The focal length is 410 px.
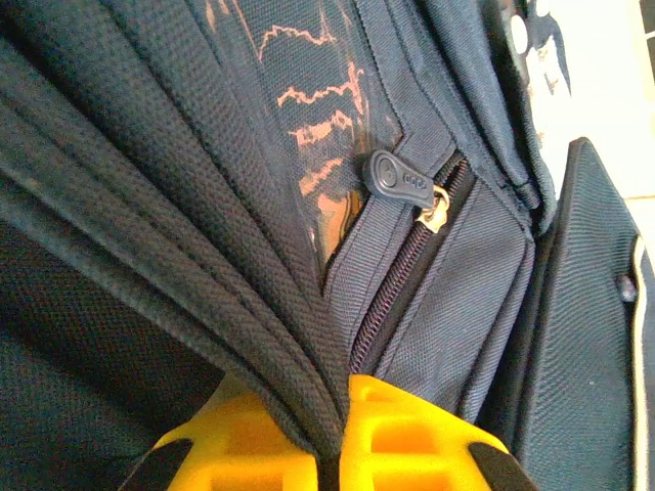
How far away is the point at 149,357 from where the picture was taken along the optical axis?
7.9cm

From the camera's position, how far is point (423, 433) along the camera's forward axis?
2.71 inches

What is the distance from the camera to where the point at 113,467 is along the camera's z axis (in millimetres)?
77

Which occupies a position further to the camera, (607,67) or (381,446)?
(607,67)

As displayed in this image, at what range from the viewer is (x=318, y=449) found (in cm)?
6.1

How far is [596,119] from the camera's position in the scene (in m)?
0.506

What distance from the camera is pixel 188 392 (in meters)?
0.084

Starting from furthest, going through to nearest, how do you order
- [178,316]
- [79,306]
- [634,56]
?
[634,56], [79,306], [178,316]

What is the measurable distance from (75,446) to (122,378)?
14 mm

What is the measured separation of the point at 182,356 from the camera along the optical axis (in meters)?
0.081

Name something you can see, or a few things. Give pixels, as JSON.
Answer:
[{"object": "black webbed strap", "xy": [205, 256]}]

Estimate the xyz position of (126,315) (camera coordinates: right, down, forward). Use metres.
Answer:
(-0.038, 0.013, 0.076)

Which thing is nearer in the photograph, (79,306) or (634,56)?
(79,306)

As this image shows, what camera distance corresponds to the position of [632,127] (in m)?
0.513

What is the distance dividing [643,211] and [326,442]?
2.654 ft

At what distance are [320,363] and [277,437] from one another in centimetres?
1.4

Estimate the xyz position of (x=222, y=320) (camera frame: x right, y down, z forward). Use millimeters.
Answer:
(-14, 10, 55)
